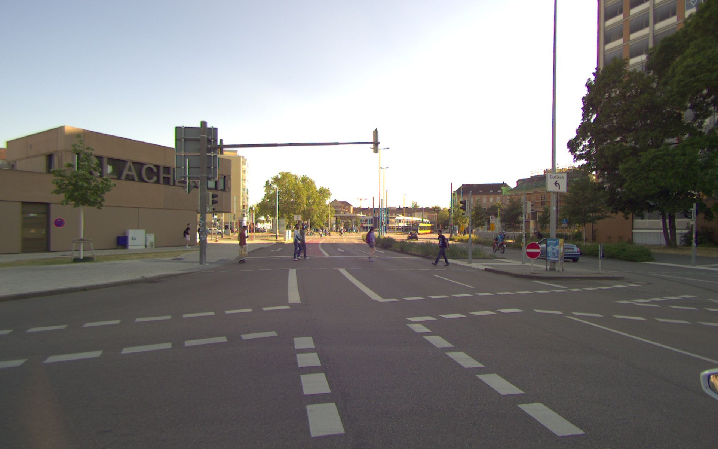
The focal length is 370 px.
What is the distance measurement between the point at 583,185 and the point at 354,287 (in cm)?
2727

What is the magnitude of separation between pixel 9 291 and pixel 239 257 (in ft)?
31.7

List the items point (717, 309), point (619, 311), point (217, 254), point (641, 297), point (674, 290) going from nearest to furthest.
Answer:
point (619, 311)
point (717, 309)
point (641, 297)
point (674, 290)
point (217, 254)

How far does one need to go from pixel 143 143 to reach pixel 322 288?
2445 centimetres

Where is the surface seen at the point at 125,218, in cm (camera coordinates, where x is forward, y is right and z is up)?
(2602, -1666, 60)

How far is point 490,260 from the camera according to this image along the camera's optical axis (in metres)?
18.6

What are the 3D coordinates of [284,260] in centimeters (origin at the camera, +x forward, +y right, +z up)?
(1656, -347, -145)

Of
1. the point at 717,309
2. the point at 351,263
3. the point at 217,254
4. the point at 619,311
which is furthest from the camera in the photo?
the point at 217,254

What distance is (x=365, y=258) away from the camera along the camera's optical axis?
18.8 m

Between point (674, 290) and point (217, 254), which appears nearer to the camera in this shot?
point (674, 290)

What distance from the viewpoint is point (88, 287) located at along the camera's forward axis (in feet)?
31.0

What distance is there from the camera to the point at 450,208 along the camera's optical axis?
208 ft

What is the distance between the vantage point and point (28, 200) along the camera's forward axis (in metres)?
21.6

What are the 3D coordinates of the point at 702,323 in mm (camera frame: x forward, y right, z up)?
(6549, 6066, -1644)

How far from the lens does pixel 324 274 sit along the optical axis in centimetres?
1177

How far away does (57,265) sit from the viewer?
1436 cm

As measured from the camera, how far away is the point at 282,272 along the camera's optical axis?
483 inches

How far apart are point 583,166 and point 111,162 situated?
132ft

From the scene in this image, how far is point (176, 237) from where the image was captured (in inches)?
1158

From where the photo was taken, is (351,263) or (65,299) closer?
(65,299)

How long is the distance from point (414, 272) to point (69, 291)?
975 centimetres

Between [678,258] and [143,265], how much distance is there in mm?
29737

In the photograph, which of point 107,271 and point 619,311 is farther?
point 107,271
